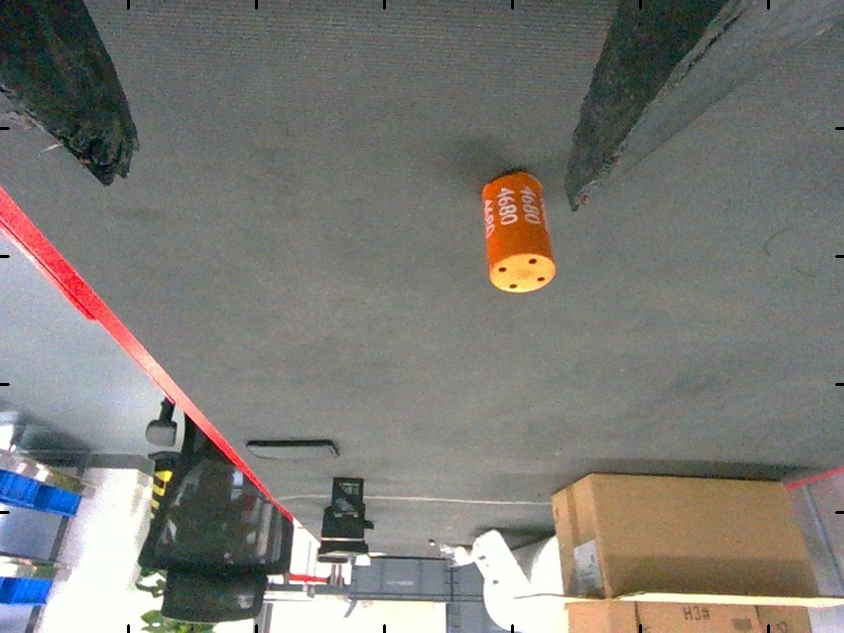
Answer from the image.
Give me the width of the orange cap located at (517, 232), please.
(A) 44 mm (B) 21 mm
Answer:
A
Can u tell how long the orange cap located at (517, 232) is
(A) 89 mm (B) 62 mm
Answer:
A
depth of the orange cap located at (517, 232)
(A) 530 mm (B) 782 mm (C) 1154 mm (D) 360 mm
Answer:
D
